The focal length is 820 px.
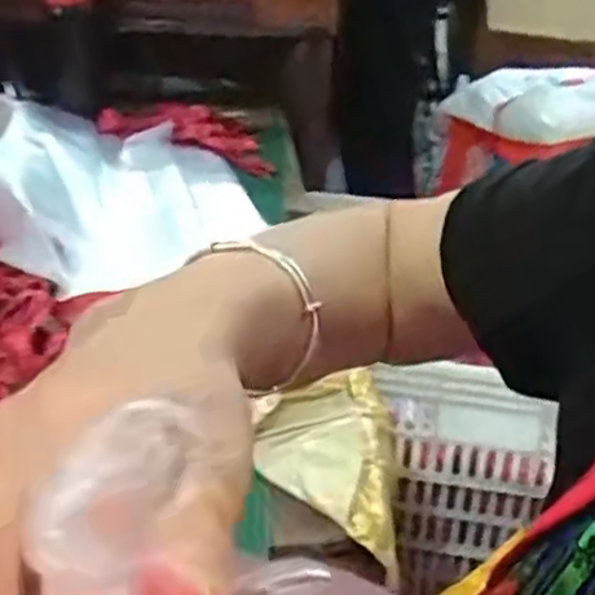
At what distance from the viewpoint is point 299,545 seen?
538 millimetres

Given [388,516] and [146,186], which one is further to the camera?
[146,186]

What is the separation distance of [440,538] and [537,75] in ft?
3.11

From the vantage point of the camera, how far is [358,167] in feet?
6.01

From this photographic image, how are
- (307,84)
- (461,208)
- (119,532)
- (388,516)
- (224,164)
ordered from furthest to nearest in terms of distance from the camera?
(307,84) → (224,164) → (388,516) → (461,208) → (119,532)

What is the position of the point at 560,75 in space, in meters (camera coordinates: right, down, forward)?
(0.517, -0.436, 1.591)

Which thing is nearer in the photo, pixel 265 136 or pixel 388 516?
pixel 388 516

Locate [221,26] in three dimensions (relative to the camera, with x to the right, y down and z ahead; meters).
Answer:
(-0.119, -0.427, 1.304)

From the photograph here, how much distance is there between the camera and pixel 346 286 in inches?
14.19

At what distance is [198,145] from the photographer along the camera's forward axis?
46.80 inches

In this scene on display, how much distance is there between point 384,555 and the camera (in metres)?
0.55

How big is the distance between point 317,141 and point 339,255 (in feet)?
4.20

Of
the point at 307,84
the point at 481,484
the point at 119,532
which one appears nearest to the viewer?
the point at 119,532

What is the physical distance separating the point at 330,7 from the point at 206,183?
18.46 inches

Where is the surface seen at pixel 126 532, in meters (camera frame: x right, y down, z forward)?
(-0.030, 0.041, 0.143)

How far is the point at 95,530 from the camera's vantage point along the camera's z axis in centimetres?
14.2

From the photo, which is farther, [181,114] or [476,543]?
[181,114]

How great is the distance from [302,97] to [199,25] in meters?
0.23

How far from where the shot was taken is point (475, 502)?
102.6 centimetres

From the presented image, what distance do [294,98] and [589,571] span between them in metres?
1.32

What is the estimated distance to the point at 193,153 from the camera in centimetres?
115.9

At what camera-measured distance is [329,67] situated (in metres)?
1.50

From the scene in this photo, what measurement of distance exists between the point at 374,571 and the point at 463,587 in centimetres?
29.5
